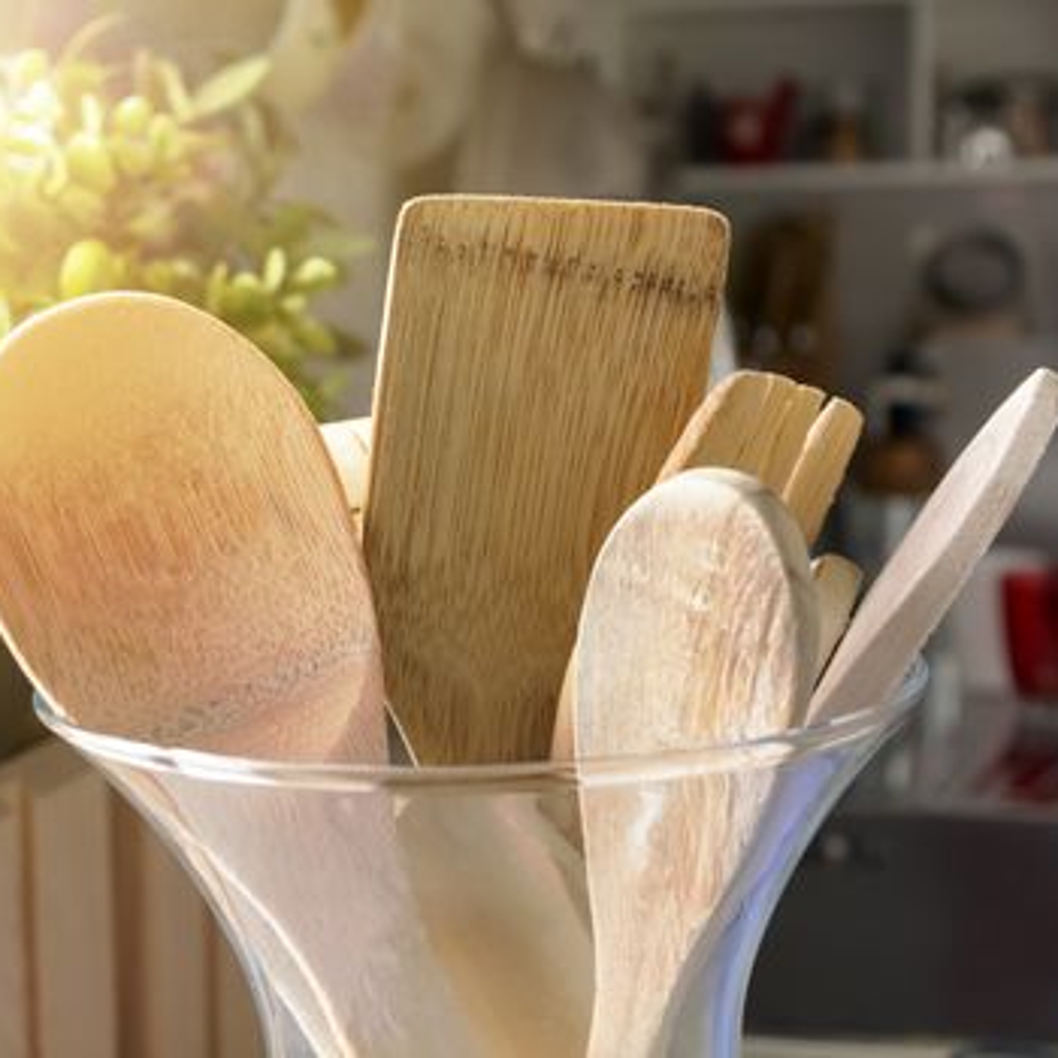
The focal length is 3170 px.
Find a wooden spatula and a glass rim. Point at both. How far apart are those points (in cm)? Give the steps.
Wooden spatula: at (521, 439), depth ≈ 59.0 cm
Glass rim: at (500, 772), depth ≈ 54.2 cm
Difference in the image plane ≈ 5.8 cm
Depth difference = 59.0 − 54.2 = 4.8 cm
Total distance = √(difference in the image plane² + depth difference²) = √(5.8² + 4.8²) = 7.5 cm
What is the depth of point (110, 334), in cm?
57.8
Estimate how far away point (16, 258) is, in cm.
78.6
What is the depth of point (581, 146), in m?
2.42
